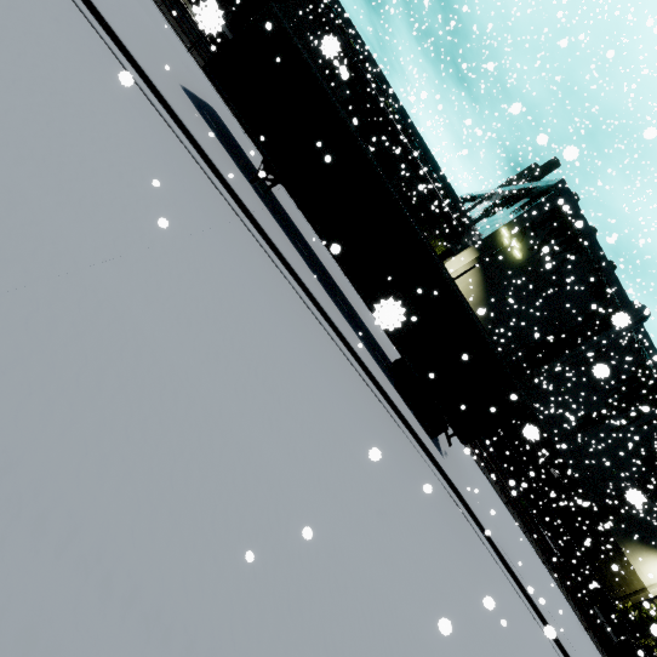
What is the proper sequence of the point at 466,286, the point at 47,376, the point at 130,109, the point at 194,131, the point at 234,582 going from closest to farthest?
the point at 47,376 < the point at 234,582 < the point at 130,109 < the point at 194,131 < the point at 466,286

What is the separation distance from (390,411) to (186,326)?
27.6 feet

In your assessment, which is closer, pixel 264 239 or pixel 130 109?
pixel 130 109

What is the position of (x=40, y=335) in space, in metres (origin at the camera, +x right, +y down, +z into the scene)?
(-2.54, 0.05, 3.47)

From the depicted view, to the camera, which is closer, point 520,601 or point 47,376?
point 47,376

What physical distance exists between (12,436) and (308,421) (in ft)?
15.6

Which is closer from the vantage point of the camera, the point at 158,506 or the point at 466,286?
the point at 158,506

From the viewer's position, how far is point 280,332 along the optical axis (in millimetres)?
8354

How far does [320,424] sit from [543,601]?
9.69m

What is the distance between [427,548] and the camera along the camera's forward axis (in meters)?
8.55

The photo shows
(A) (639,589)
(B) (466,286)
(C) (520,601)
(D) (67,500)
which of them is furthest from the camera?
(A) (639,589)

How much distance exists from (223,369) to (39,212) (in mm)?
2834

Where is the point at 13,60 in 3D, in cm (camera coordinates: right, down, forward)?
(-449, -384, 558)

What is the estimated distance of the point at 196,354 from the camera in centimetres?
531

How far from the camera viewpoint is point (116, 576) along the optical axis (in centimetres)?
290

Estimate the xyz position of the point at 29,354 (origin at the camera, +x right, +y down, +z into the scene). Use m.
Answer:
(-2.50, 0.21, 3.29)

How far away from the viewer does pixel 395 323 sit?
85.0 inches

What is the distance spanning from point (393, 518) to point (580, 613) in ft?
78.6

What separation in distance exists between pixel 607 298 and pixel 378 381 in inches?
1134

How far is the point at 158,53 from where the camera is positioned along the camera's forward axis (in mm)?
11991

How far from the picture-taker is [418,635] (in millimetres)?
6116

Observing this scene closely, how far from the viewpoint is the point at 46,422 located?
3.09 meters

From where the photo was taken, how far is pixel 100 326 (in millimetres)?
4109
